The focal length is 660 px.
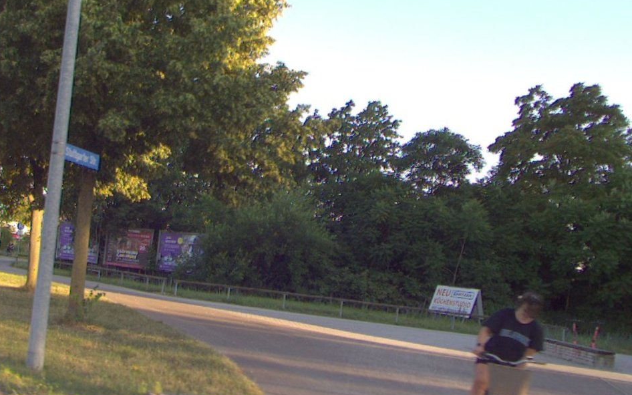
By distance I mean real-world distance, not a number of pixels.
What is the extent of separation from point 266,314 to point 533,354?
18.7m

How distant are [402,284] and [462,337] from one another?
45.0 feet

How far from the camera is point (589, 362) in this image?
65.9 feet

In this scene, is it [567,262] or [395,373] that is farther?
[567,262]

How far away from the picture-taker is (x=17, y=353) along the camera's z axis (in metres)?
8.30

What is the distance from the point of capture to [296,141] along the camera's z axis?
1273 centimetres

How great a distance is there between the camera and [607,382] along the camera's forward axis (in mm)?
15307

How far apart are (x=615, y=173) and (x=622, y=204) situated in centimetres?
526

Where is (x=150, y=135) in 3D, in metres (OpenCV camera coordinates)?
(-3.46, -1.27, 13.66)

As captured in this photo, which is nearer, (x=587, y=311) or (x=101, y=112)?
(x=101, y=112)

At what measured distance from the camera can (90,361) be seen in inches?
353

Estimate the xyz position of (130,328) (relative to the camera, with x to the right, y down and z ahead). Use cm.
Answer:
(-419, 283, 1437)

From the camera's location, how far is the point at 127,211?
42.7 m

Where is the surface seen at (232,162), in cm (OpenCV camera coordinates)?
(-149, -61, 1175)

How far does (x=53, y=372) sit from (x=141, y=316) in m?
9.65

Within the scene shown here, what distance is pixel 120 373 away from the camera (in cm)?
818

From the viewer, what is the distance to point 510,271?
4279cm

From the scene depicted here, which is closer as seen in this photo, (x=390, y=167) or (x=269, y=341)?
(x=269, y=341)

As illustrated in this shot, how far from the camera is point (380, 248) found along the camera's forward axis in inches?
1564

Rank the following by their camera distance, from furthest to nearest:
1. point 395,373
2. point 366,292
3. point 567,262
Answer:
1. point 567,262
2. point 366,292
3. point 395,373

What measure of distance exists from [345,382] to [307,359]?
243 cm

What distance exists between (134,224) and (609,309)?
97.9 ft

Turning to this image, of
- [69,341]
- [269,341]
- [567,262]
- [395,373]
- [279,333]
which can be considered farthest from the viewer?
[567,262]
